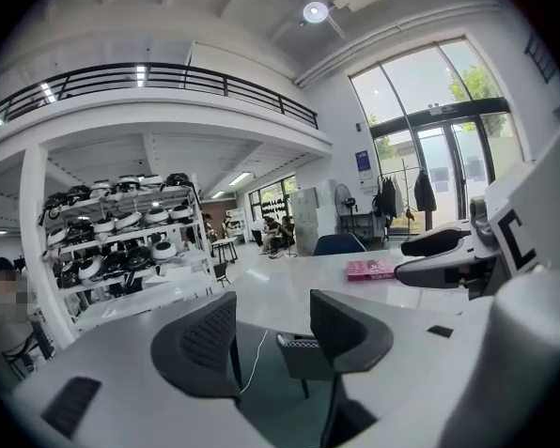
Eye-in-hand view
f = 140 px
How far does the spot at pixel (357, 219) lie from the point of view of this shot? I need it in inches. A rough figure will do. About 130 inches.
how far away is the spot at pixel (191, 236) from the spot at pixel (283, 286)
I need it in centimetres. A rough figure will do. About 194 centimetres.
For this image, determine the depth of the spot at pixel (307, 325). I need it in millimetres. About 409 millimetres.
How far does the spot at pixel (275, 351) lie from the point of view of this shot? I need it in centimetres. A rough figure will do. About 97 centimetres.
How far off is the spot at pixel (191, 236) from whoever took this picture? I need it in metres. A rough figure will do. About 2.00 metres.
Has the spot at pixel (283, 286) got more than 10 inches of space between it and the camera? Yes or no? Yes.
